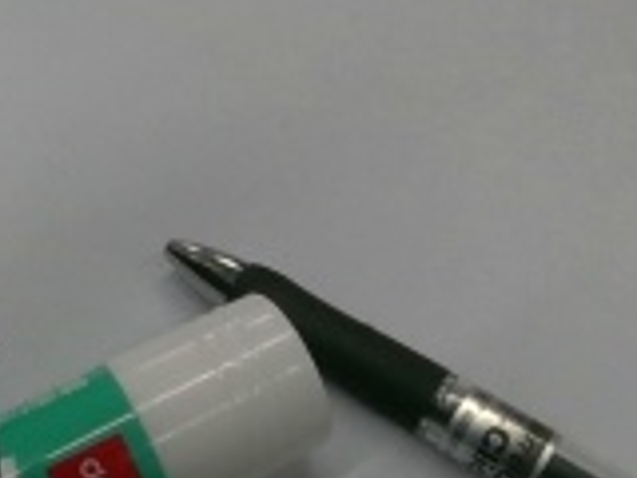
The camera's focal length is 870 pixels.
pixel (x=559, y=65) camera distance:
20 centimetres
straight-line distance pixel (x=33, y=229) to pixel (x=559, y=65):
12 centimetres
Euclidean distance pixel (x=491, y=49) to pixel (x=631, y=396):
9 centimetres
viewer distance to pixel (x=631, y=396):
15 centimetres
